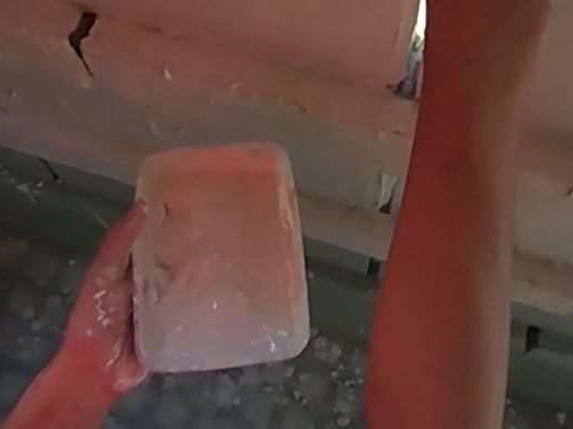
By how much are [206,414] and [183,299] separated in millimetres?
1133

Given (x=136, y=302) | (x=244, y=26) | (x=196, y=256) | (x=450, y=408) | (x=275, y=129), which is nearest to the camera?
(x=450, y=408)

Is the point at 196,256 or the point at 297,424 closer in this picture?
the point at 196,256

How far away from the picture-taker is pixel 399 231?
1.014 feet

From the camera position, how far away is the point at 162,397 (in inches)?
58.66

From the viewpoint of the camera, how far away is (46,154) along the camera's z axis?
942 mm

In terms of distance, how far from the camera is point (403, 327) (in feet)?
1.048

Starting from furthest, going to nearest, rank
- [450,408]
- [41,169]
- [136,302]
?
[41,169]
[136,302]
[450,408]

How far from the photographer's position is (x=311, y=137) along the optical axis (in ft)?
2.053

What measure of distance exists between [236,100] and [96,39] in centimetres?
16.2

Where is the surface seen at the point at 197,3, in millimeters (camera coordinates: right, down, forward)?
(-77, -183, 534)

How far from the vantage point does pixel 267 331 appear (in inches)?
16.74

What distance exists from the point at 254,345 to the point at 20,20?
41.4cm

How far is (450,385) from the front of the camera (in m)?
0.308

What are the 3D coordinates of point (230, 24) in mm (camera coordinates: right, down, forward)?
(-49, -167, 541)

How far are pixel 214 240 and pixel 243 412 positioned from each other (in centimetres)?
113.3

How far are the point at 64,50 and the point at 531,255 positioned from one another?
0.600m

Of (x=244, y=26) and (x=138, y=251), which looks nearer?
(x=138, y=251)

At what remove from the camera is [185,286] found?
0.447 m

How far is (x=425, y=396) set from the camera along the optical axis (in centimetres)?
31.3

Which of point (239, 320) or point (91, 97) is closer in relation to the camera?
point (239, 320)

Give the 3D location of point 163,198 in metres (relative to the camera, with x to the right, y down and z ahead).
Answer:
(-0.094, -0.012, 0.472)

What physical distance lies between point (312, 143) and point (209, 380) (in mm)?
1017
